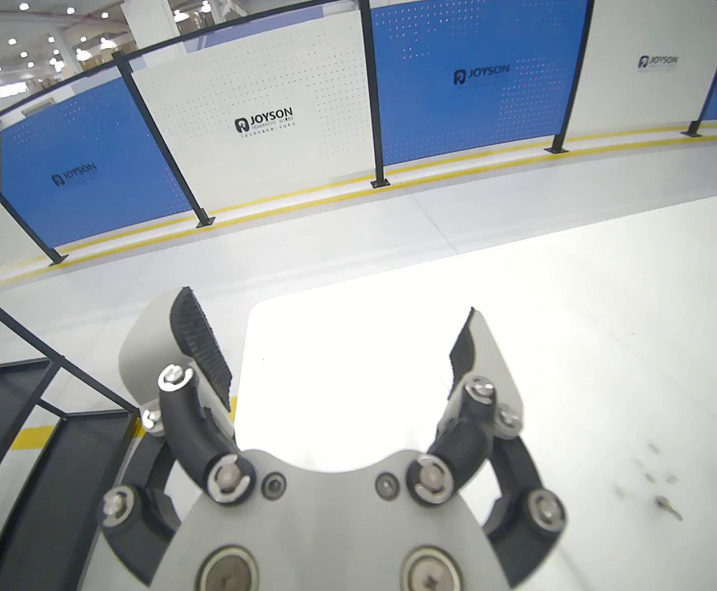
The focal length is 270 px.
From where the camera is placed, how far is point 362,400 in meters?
0.28

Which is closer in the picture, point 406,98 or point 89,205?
point 406,98

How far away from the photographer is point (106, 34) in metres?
1.60

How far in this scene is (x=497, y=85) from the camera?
1821mm

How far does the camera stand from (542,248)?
1.327ft

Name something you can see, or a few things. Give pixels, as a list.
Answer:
- key [668,507]

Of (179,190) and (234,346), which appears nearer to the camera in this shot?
(234,346)

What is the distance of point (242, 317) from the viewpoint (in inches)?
55.32

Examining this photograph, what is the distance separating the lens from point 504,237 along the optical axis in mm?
1489

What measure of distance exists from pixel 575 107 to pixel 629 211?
1.18 meters

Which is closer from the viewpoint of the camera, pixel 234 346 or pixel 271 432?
pixel 271 432

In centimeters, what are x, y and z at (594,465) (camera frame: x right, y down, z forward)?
(21.4, 14.1, 20.7)

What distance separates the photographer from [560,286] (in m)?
0.35

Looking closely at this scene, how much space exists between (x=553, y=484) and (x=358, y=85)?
2223mm

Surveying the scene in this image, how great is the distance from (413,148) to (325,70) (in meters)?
0.83

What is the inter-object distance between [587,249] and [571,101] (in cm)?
259.4

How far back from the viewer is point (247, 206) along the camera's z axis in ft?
7.38

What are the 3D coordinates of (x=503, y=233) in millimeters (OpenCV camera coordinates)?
(946, -378, 1517)
